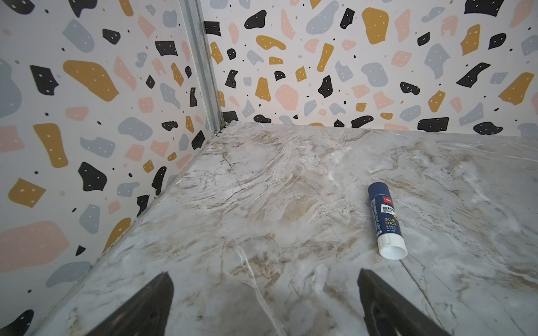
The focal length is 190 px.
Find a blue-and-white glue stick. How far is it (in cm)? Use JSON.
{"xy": [391, 244], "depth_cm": 19.7}
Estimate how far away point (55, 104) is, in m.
0.227
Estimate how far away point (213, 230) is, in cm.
25.2
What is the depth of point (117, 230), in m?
0.311
